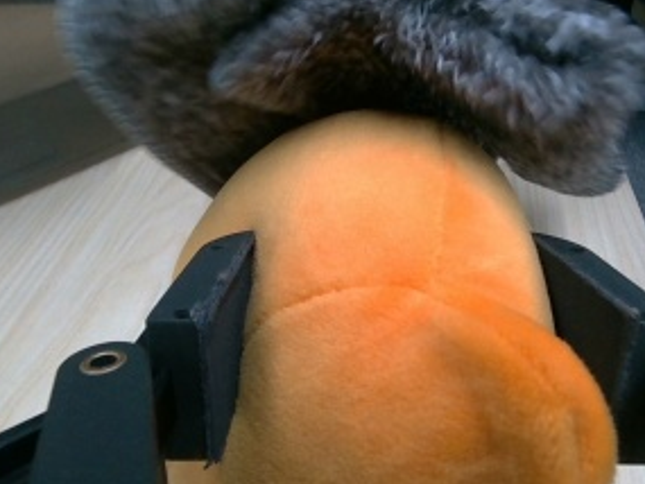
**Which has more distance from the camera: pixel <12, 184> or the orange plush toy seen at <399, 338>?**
pixel <12, 184>

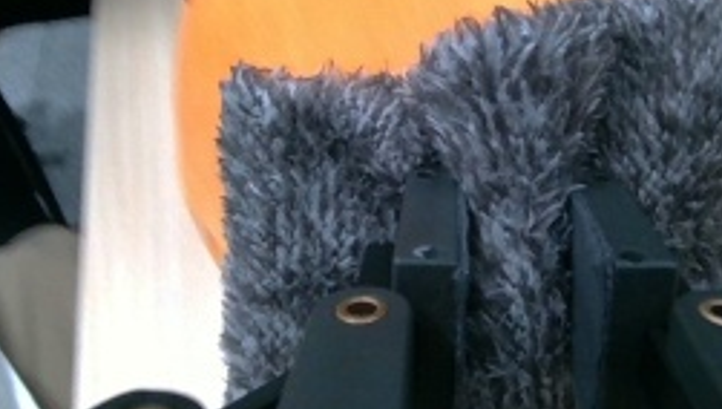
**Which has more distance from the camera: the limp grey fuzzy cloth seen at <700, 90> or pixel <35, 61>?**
pixel <35, 61>

